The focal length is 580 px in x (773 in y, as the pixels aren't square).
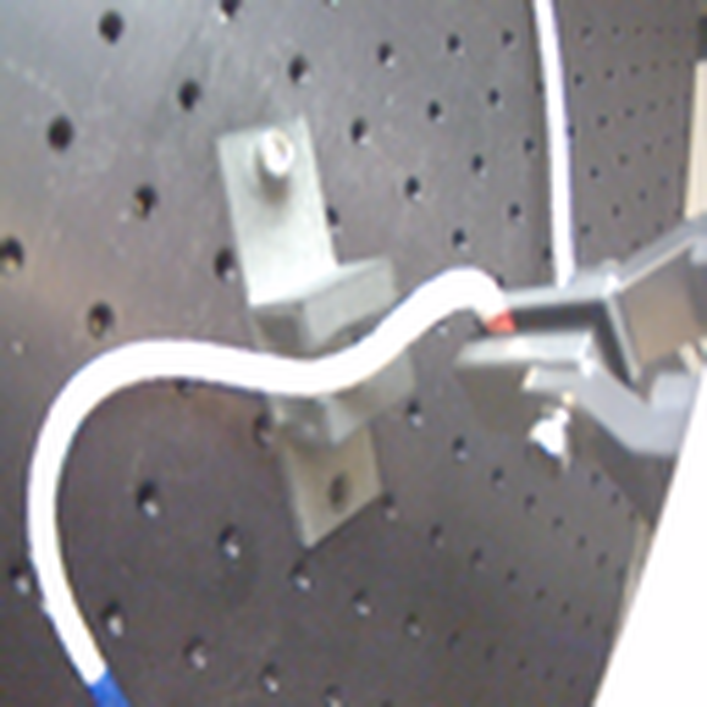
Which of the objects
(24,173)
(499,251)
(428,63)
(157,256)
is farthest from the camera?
(499,251)

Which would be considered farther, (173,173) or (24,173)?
(173,173)

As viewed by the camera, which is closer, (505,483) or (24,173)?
(24,173)

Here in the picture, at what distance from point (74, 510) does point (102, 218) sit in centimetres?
5.1

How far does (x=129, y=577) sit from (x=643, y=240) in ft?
0.915

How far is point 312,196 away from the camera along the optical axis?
0.511 ft

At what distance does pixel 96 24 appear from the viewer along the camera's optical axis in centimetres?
12.0

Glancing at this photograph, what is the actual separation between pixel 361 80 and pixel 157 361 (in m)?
0.091

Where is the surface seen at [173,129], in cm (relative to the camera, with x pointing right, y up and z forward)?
(-4.5, 4.2, 13.4)

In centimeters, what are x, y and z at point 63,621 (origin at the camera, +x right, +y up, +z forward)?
(-6.5, -4.4, 11.2)

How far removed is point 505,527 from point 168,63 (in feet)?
0.551

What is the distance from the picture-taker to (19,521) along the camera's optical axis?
112 mm

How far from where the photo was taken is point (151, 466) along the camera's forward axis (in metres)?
0.132

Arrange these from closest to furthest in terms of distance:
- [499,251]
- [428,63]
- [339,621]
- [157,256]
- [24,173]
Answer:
[24,173], [157,256], [339,621], [428,63], [499,251]

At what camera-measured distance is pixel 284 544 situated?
155 mm

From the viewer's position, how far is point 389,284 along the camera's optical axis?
0.142m

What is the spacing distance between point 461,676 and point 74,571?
0.141 m

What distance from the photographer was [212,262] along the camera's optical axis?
141 millimetres

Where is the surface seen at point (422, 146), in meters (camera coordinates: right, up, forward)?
(0.021, 0.052, 0.185)

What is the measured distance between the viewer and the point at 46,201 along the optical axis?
4.54 inches

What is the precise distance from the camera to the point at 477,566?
0.675ft

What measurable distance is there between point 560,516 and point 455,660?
73 mm

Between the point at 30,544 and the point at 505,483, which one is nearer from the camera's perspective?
the point at 30,544
